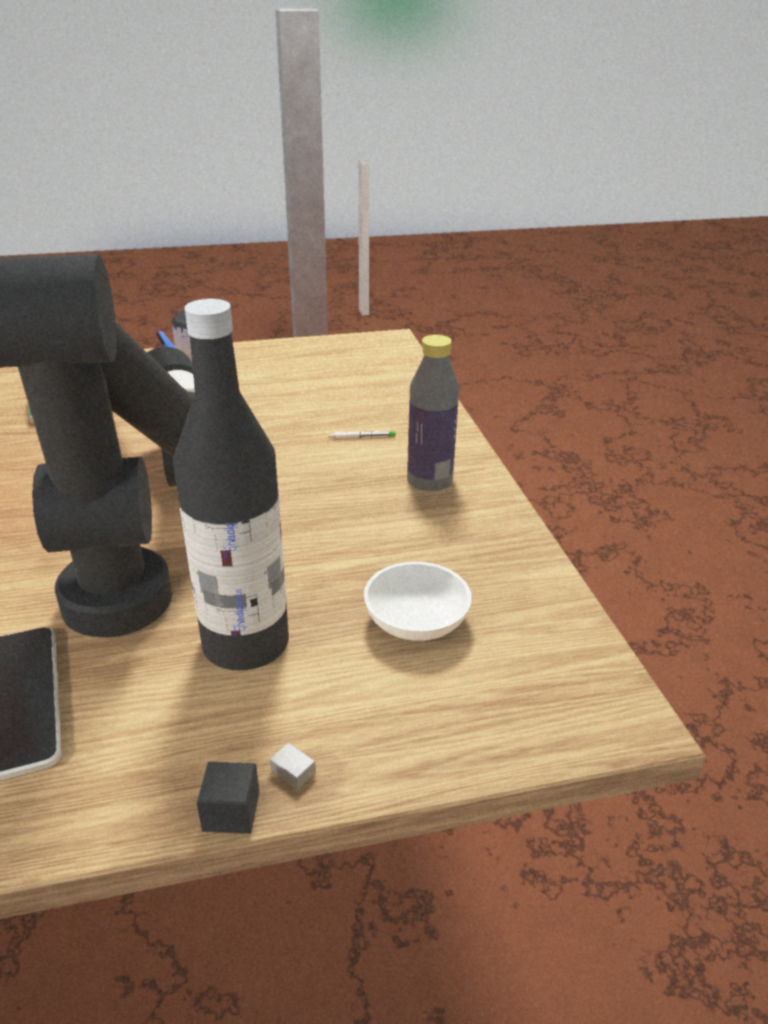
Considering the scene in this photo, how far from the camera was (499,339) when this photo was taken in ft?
12.38

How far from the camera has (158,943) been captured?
1.42m

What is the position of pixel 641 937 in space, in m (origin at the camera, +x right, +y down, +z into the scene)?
(0.459, 0.759, 1.437)

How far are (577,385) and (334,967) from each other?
253.2 centimetres

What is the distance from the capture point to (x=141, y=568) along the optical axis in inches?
28.38

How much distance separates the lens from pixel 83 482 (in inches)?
25.02

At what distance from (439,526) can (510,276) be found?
13.103 ft

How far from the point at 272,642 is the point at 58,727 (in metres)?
0.17

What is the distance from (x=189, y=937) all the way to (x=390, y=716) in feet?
3.44

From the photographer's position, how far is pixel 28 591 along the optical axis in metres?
0.76

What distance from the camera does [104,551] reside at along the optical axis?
680 mm

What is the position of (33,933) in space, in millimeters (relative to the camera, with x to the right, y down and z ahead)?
(-622, 749, 1431)

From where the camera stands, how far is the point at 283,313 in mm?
4028

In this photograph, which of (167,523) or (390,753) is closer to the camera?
(390,753)

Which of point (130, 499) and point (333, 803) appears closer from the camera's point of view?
point (333, 803)

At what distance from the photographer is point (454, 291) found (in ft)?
14.22

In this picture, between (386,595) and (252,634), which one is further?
(386,595)
